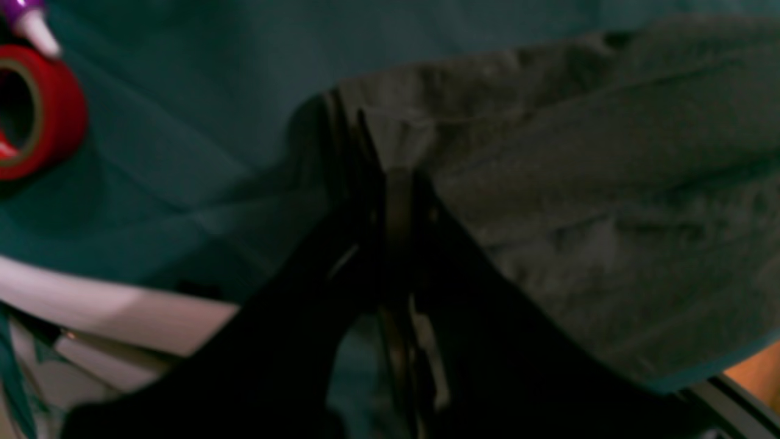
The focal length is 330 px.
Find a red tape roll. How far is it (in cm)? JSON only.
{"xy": [58, 130], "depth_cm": 10.9}
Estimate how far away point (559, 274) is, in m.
0.154
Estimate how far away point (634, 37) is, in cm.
12.9
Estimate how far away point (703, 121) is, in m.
0.142
